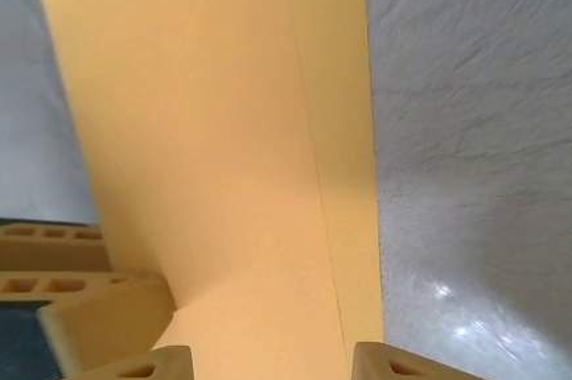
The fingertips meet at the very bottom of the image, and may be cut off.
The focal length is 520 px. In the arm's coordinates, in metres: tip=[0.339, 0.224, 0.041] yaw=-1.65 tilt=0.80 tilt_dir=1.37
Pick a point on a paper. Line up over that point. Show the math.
Paper: pixel (175, 37)
Where the gripper would land: (385, 292)
Offset right in the picture ≈ -0.064 m
Offset up in the picture ≈ 0.051 m
Picture right, in the arm's axes = (cos(yaw), sin(yaw)) = (cos(-1.65), sin(-1.65)) = (-0.079, -0.997)
Picture up, in the arm's axes = (-sin(yaw), cos(yaw)) = (0.997, -0.079)
Move = offset right × picture right + offset up × picture up = -0.064 × (-0.079, -0.997) + 0.051 × (0.997, -0.079) = (0.056, 0.060) m
New position = tip + move = (0.339, 0.224) + (0.056, 0.060) = (0.395, 0.284) m
Length of the move = √(0.056² + 0.060²) = 0.082 m
Lined up before the move (within 0.02 m)? 0.082 ≥ 0.02, so no
